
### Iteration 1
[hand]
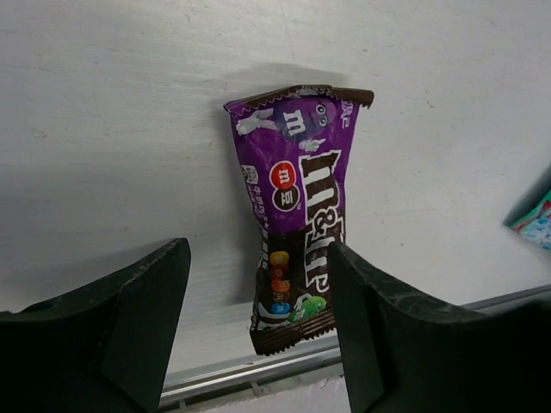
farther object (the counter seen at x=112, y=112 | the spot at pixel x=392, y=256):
the spot at pixel x=392, y=256
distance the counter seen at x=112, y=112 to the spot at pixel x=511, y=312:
12 cm
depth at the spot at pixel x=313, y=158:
14 cm

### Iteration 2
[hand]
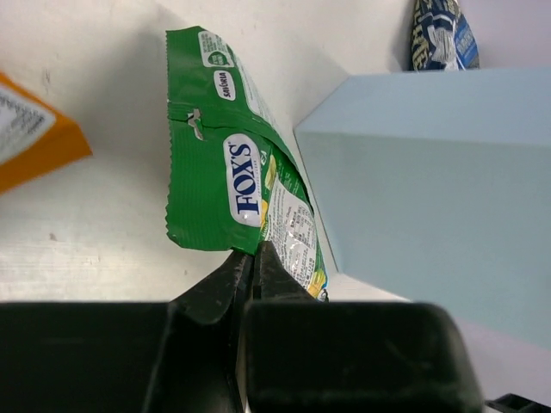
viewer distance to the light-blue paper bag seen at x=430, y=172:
25 cm
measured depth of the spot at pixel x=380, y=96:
30 cm
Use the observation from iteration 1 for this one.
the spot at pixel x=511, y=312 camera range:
4 cm
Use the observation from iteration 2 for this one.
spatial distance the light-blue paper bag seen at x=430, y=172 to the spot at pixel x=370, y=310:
24 cm
